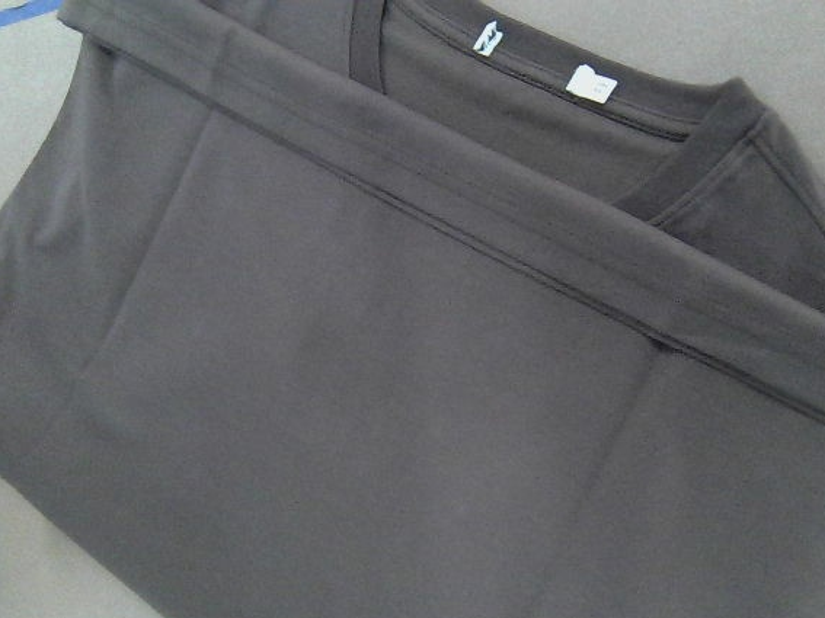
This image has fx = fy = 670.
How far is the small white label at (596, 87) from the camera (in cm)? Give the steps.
Physical size ≈ 1.8 cm
Edge pixels: (574, 75), (608, 94)
Apparent size = √((608 − 574)² + (94 − 75)²) = 39 px
Depth = focal length × physical size ÷ apparent size = 670 × 1.8 ÷ 39 = 30.9 cm
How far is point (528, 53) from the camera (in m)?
0.304
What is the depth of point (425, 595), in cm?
30.9
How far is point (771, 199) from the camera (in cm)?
27.4
